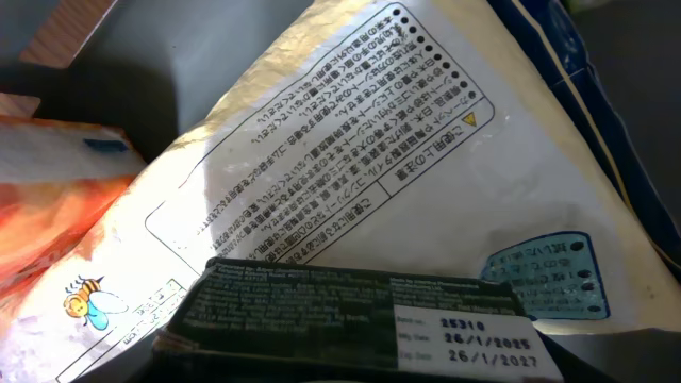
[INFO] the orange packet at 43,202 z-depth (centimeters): 7.5
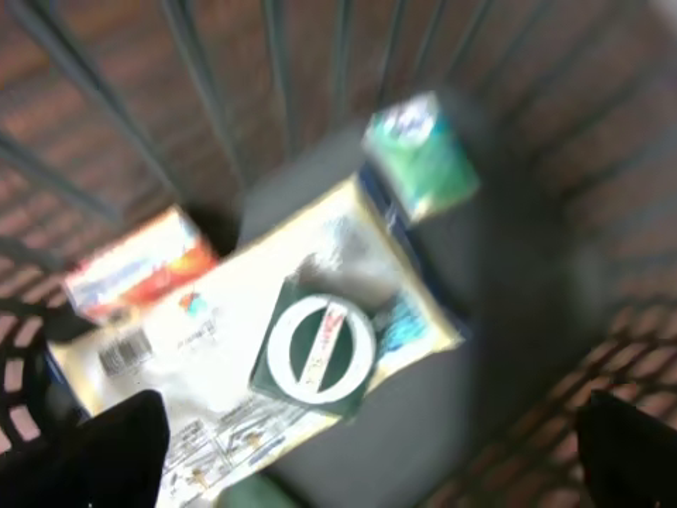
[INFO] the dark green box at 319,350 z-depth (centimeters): 24.6
